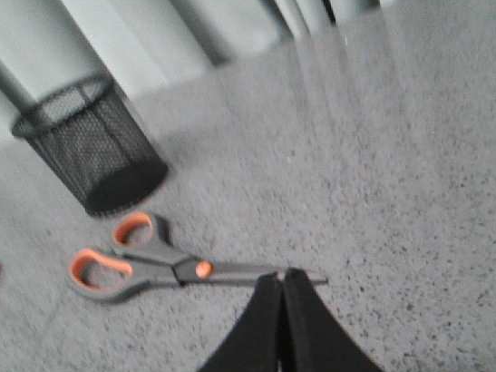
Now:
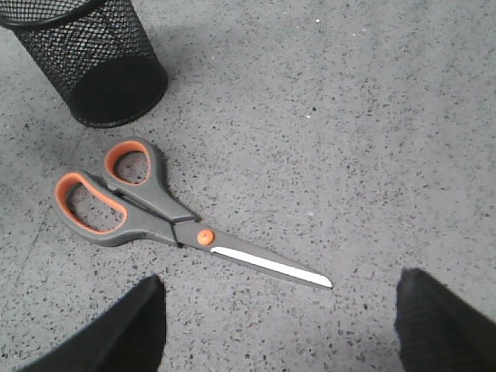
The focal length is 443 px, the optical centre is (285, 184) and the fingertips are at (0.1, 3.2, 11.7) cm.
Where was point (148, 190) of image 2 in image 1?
[150, 247]
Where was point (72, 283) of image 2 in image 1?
[85, 342]
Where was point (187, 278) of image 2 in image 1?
[190, 310]
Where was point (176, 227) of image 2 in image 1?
[177, 268]
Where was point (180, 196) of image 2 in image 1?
[181, 246]
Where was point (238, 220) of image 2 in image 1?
[234, 251]
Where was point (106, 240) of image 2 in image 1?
[115, 296]
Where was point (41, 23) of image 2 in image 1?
[47, 129]
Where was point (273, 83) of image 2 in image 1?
[256, 146]
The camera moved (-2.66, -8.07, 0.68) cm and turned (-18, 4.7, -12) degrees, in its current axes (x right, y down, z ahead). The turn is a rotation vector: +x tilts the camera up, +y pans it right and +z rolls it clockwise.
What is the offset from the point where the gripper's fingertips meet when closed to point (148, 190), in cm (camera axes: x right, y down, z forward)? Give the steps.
Same point in image 1: (150, 247)
Lens distortion: small
With the camera's turn undone = (150, 247) rotated by (18, -4.7, 12) degrees = (111, 72)
Parallax in y = 72 − 190 = -118 px
Pixels from centre = 72 − 184 = -112 px
Depth = (focal length × move down − pixels from centre × move ahead) ÷ parallax = (443 × (-8.07) − (-112) × 0.68) ÷ (-118) = (-3575.01 − (-76.16)) ÷ (-118) = -3498.85 ÷ (-118) = 29.7 cm
Right of the camera = (x − centre x) × depth ÷ focal length = (148 − 285) × 29.7 ÷ 443 = -9.2 cm
Down from the camera = (y − centre y) × depth ÷ focal length = (190 − 184) × 29.7 ÷ 443 = 0.4 cm
Offset = (right, down, depth) − fingertips = (-9.2, 0.4, 29.7) − (0.1, 3.2, 11.7) = (-9.3, -2.8, 18.0) cm
Between the fingers? no
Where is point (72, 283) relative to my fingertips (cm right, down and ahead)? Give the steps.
Same point in image 1: (85, 342)
Lens distortion: small
With the camera's turn undone = (85, 342) rotated by (18, -4.7, 12) degrees = (36, 153)
Parallax in y = 153 − 283 = -130 px
Pixels from centre = 153 − 184 = -31 px
Depth = (focal length × move down − pixels from centre × move ahead) ÷ parallax = (443 × (-8.07) − (-31) × 0.68) ÷ (-130) = (-3575.01 − (-21.08)) ÷ (-130) = -3553.93 ÷ (-130) = 27.3 cm
Right of the camera ≈ -13.0 cm
Down from the camera ≈ 6.0 cm
Offset = (right, down, depth) − fingertips = (-13.0, 6.0, 27.3) − (0.1, 3.2, 11.7) = (-13.1, 2.8, 15.6) cm
Between the fingers? no
